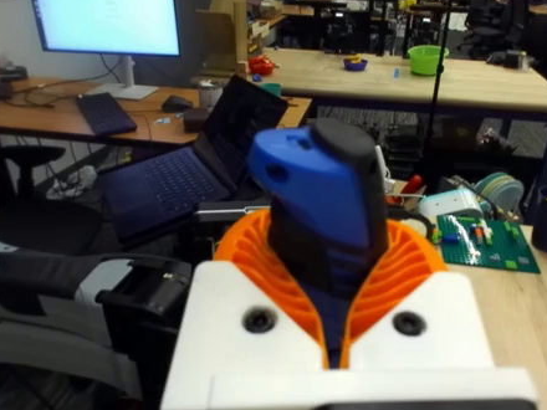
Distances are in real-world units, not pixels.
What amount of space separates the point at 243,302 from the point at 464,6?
6979 mm

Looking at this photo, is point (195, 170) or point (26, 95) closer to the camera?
point (195, 170)

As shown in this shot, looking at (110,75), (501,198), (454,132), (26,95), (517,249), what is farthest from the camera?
(454,132)

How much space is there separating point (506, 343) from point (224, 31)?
6.712 feet

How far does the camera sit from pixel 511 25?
17.988 ft

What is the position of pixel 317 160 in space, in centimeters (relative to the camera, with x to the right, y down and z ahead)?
(1.5, -1.5, 15.0)

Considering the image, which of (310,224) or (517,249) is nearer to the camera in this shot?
(310,224)

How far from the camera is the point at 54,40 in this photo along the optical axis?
196.1cm

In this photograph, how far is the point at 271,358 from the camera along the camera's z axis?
0.413 ft

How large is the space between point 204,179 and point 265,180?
934 mm

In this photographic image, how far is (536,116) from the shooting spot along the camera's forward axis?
6.532ft

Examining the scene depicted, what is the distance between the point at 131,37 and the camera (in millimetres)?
1878

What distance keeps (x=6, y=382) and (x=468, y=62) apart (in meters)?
2.85

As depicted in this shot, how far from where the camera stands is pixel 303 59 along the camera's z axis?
2.73 m

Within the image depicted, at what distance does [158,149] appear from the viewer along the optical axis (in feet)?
5.19

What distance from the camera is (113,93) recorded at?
2032 millimetres

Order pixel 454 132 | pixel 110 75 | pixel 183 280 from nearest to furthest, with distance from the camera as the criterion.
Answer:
1. pixel 183 280
2. pixel 110 75
3. pixel 454 132

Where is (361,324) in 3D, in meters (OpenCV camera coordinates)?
(0.028, 0.038, 0.143)

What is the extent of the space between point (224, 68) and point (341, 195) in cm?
232.3

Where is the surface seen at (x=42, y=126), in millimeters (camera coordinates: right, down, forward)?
(-812, -281, 1702)

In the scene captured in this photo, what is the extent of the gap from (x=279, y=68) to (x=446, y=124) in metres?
1.04

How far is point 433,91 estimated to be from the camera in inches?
84.96

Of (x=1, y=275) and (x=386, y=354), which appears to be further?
(x=1, y=275)
